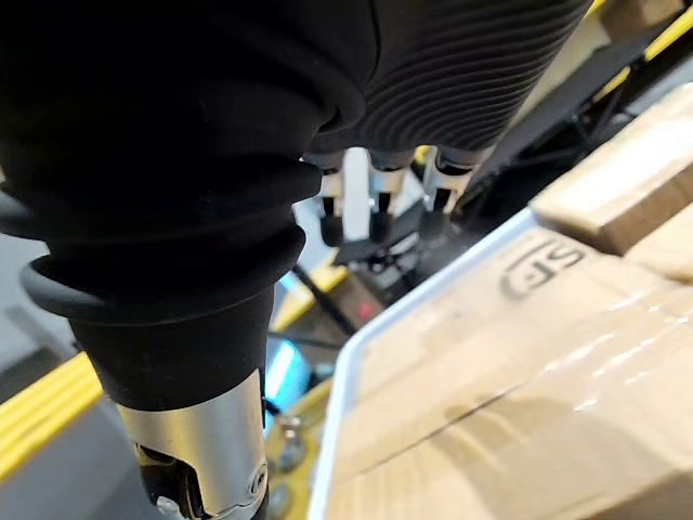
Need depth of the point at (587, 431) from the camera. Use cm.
The point at (587, 431) sits about 14.0 cm away.
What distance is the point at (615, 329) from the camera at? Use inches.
It's 6.3 in away.
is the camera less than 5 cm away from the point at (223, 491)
No.
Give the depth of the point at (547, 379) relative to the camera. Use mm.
About 167 mm from the camera.
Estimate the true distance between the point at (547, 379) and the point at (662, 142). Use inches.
Looks like 9.8 in.
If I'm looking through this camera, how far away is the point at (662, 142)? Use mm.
About 265 mm from the camera.
